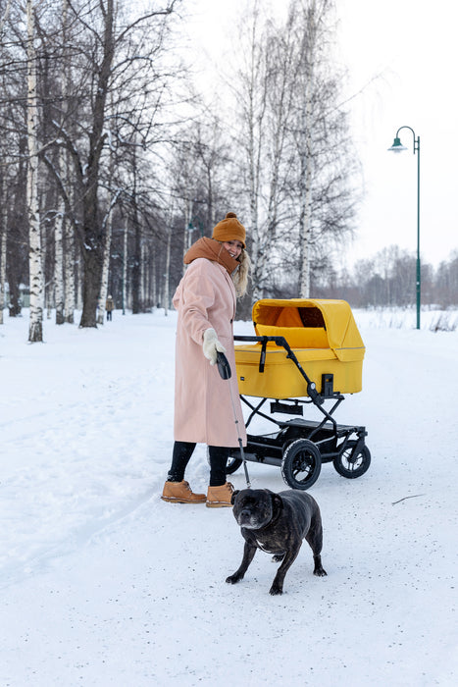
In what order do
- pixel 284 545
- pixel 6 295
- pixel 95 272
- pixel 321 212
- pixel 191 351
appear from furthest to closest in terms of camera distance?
pixel 6 295, pixel 321 212, pixel 95 272, pixel 191 351, pixel 284 545

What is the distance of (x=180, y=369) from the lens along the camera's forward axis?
15.3 feet

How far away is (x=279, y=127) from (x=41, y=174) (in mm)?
8580

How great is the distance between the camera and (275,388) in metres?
4.91

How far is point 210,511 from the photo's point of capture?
448cm

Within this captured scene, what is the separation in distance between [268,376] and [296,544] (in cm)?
192

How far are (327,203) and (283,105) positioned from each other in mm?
3968

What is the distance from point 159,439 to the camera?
6.66 m

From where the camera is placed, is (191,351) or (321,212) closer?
(191,351)

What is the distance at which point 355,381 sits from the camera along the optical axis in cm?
543

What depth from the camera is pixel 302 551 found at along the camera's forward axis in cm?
377

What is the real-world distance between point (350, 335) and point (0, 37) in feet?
28.0

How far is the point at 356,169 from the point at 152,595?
23172 mm

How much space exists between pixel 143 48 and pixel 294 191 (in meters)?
9.62

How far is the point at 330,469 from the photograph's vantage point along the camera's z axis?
5699 millimetres

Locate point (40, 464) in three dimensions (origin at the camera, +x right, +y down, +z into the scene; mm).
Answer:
(-1507, 969, 5512)

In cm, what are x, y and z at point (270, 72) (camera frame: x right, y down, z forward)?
(141, -931, 2364)

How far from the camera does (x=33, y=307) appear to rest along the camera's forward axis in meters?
16.9

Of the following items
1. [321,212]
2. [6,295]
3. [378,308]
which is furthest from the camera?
[378,308]

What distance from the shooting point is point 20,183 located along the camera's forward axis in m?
19.7

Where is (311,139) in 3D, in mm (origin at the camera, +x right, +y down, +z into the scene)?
(2512, -6205, 21000)

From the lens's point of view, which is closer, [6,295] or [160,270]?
[6,295]

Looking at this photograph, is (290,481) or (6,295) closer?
(290,481)
